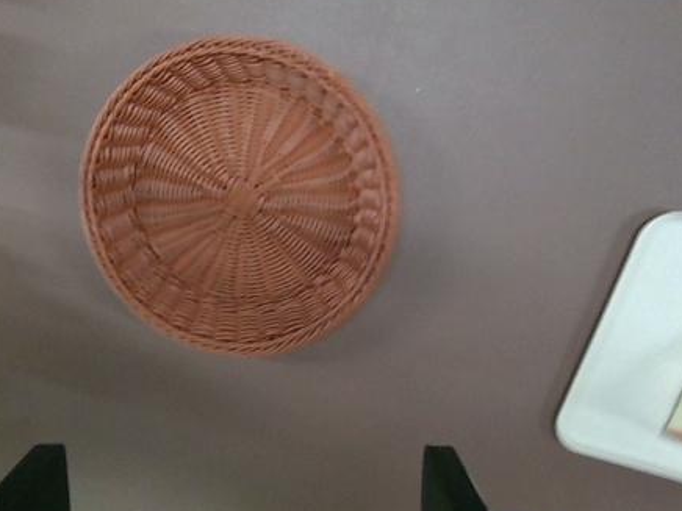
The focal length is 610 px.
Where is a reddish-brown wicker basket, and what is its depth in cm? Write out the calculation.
Pixel: (240, 178)
Endpoints: (82, 196), (398, 196)
Apparent span = 398 - 82 = 316 px
Real span ≈ 29.0 cm
Depth = focal length · real span / apparent span = 610 · 29.0 / 316 = 56.0 cm
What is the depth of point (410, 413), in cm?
65.1
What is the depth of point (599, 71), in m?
0.550
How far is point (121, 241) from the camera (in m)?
0.592
